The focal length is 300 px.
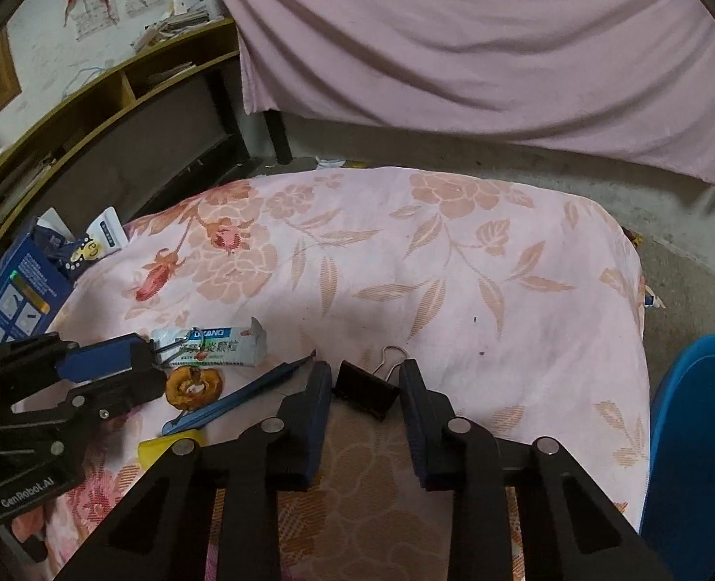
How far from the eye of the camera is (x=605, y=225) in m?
0.15

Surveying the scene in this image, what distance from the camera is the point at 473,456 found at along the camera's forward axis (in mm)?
64

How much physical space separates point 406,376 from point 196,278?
14.1 cm

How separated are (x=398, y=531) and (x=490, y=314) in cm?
9.6

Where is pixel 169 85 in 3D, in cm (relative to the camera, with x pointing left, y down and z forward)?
(55.3, -60.3, 58.7)

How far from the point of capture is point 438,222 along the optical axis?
0.511 ft

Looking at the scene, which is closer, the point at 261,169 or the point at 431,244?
the point at 431,244

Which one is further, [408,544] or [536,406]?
[536,406]

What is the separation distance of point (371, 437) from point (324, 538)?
0.04 m

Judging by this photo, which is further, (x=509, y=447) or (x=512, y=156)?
(x=512, y=156)

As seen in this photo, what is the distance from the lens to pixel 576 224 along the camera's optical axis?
137mm

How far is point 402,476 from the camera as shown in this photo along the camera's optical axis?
0.293 feet

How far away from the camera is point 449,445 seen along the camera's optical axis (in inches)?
2.85

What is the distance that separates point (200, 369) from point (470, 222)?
6.13 inches

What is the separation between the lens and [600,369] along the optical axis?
0.299ft

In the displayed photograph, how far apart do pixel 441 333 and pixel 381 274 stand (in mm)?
43

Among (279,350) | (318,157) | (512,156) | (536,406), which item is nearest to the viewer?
(536,406)

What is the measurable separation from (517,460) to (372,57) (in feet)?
3.01

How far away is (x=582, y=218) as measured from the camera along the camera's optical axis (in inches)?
5.51

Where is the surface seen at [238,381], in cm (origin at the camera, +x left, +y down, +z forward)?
(5.4, 4.1, 12.2)

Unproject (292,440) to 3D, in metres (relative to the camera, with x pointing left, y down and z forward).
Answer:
(0.018, 0.042, 0.074)

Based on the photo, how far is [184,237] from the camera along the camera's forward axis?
194 millimetres

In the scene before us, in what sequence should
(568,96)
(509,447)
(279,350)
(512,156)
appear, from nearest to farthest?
(509,447) → (279,350) → (568,96) → (512,156)
